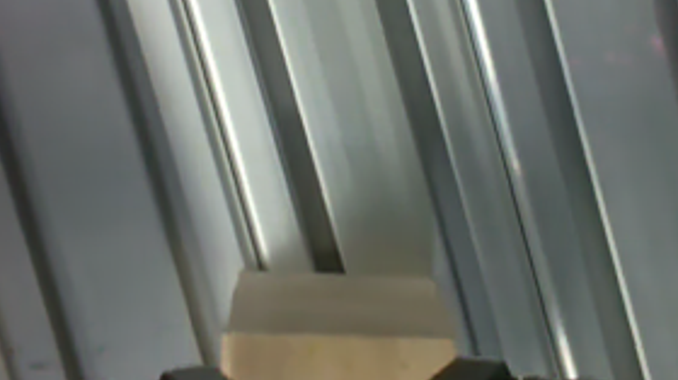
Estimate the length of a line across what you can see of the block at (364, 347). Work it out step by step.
True span ≈ 5.8 cm
Endpoints: (221, 345), (456, 349)
Span in pixels = √((456 - 221)² + (349 - 345)²) = 235 px
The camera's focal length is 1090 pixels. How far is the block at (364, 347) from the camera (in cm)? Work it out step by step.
Depth = focal length · true span / span in pixels = 1090 · 5.8 / 235 = 26.9 cm
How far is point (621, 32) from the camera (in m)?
0.326
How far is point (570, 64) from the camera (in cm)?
32.6
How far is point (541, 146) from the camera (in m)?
0.328
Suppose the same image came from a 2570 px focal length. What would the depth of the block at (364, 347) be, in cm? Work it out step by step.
Depth = focal length · true span / span in pixels = 2570 · 5.8 / 235 = 63.4 cm
